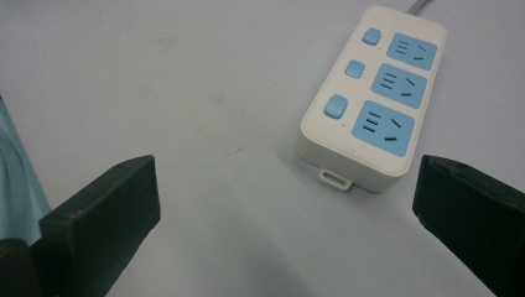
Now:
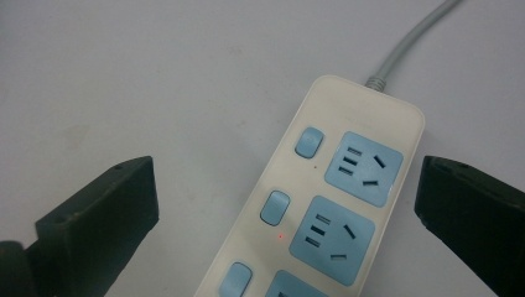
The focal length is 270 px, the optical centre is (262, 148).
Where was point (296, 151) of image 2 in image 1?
[364, 40]
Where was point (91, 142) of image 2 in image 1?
[183, 47]
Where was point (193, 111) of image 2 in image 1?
[268, 33]
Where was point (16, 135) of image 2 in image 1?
[114, 39]
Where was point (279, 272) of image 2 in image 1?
[367, 101]
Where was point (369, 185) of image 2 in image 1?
[418, 59]
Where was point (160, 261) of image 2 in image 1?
[255, 120]
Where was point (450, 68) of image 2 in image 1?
[450, 22]
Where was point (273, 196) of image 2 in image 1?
[353, 62]
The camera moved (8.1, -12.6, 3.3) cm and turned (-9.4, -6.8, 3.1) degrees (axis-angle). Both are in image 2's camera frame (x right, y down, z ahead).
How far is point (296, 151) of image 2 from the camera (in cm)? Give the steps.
Same point in image 1: (364, 40)
Lens distortion: small
Corrected for the turn = (364, 40) rotated by (9.4, 6.8, -3.1) degrees = (406, -31)
Parallax in y = -31 - 151 = -182 px
Pixels from centre = -31 - 148 = -179 px
Depth = (focal length * move down - pixels from centre * move ahead) / parallax = (270 * (-12.6) - (-179) * 3.3) / (-182) = (-3402 - (-590.7)) / (-182) = -2811.3 / (-182) = 15.4 cm
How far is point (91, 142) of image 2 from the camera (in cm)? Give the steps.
Same point in image 1: (183, 47)
Lens distortion: small
Corrected for the turn = (183, 47) rotated by (9.4, 6.8, -3.1) degrees = (205, 1)
Parallax in y = 1 - 142 = -141 px
Pixels from centre = 1 - 148 = -147 px
Depth = (focal length * move down - pixels from centre * move ahead) / parallax = (270 * (-12.6) - (-147) * 3.3) / (-141) = (-3402 - (-485.1)) / (-141) = -2916.9 / (-141) = 20.7 cm
